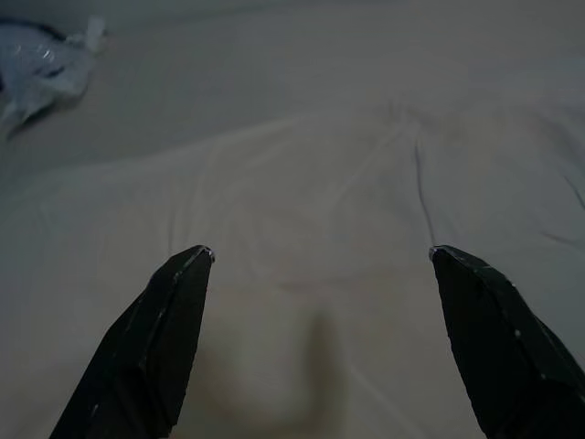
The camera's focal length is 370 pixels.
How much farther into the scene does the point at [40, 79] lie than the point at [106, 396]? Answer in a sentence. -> The point at [40, 79] is farther by 54.5 cm.
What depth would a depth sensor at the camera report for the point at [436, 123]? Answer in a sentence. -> The camera is 41.7 cm from the point at [436, 123].
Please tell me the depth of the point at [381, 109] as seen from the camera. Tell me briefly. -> 45.7 cm or so.
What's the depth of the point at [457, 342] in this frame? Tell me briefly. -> Close to 9.6 cm.
